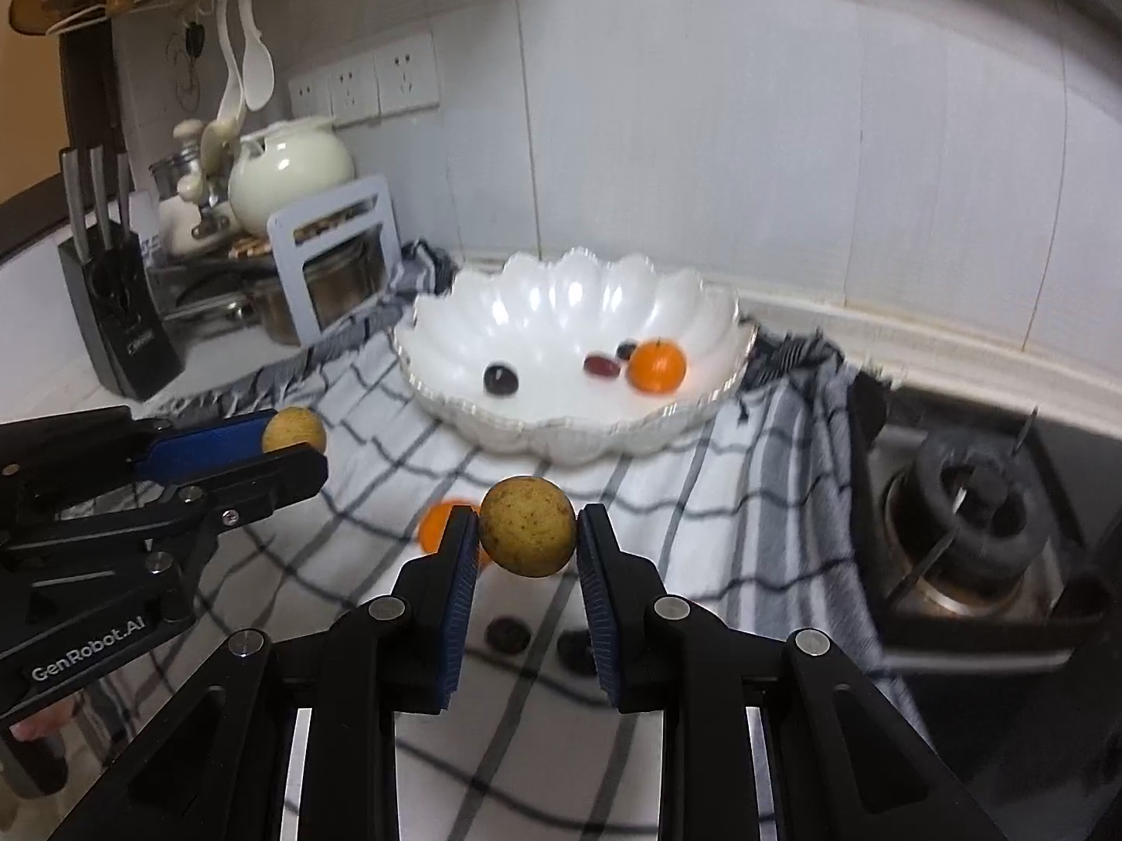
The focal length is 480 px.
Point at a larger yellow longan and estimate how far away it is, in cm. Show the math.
Location: (526, 519)
Edges: (527, 476), (527, 576)
Size in the image = 576 - 476 = 100 px
True size: about 2.6 cm
Depth = focal length * true size / size in the image = 480 * 2.6 / 100 = 12.5 cm
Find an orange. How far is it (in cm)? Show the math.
Location: (659, 365)
Edges: (627, 366), (686, 366)
Size in the image = 686 - 627 = 59 px
True size: about 4.7 cm
Depth = focal length * true size / size in the image = 480 * 4.7 / 59 = 38.2 cm
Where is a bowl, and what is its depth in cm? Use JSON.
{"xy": [535, 317], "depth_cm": 46.8}
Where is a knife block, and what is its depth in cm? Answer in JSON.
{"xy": [127, 341], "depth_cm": 43.1}
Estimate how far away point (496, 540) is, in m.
0.12
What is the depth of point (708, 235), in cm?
43.7
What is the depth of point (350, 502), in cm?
31.1
